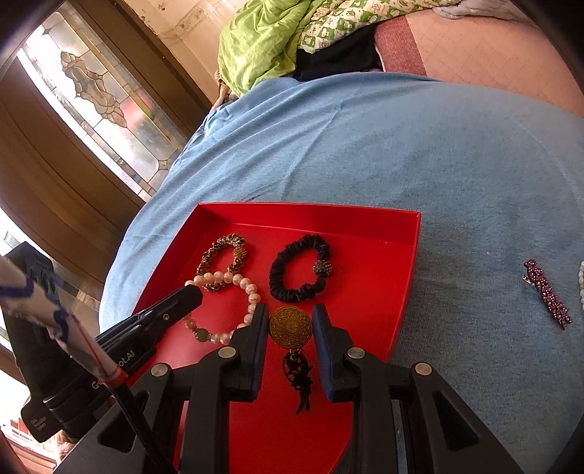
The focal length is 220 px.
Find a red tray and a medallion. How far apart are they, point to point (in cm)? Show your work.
Red tray: pixel (409, 277), depth: about 10.3 cm
Medallion: pixel (291, 326), depth: about 11.1 cm
Offset across the image: about 6.6 cm
Depth offset = 11.1 - 10.3 = 0.8 cm
Distance = sqrt(offset across the image^2 + depth offset^2) = sqrt(6.6^2 + 0.8^2) = 6.6 cm
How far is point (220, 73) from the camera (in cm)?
53.9
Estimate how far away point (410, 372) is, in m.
0.066
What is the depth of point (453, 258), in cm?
12.8
